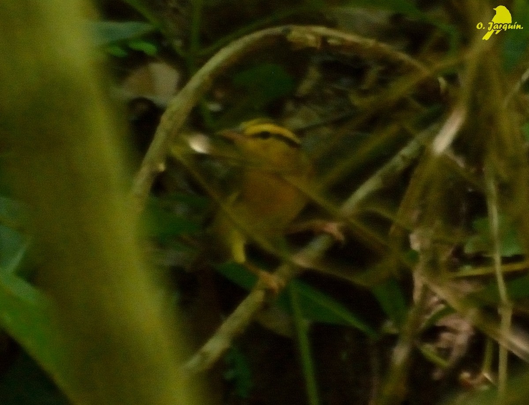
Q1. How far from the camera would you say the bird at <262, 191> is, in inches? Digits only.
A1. 25.4

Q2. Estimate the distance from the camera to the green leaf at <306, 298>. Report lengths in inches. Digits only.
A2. 22.7

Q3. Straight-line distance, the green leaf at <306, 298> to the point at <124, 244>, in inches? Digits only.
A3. 10.7

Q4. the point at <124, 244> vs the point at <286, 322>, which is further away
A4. point at <286, 322>

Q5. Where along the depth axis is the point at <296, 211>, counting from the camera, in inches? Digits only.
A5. 25.1

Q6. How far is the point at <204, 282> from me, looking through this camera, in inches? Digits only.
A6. 24.2

